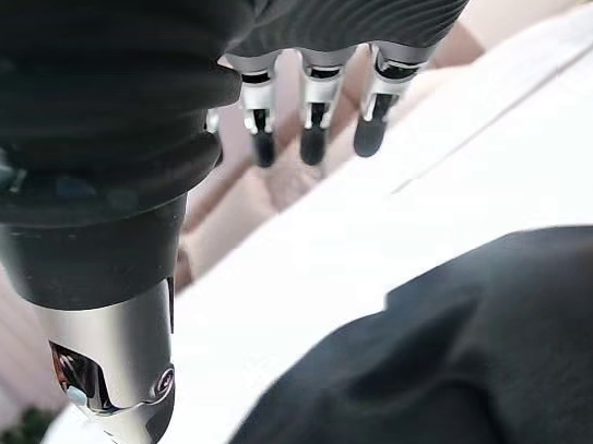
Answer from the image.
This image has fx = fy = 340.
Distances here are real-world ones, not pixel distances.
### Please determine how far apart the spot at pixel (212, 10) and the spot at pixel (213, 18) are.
Approximately 0.1 cm.

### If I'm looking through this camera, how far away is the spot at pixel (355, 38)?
Approximately 9.4 cm.

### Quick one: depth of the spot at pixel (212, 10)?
Approximately 5.2 cm.

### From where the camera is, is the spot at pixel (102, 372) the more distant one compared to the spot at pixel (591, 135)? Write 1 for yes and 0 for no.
0

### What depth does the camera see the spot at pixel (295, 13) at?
Approximately 8.1 cm.

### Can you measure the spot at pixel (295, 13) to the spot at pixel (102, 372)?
Approximately 9.5 cm.

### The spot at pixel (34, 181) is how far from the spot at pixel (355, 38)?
Approximately 8.1 cm.

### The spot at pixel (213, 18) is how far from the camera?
Approximately 5.3 cm.

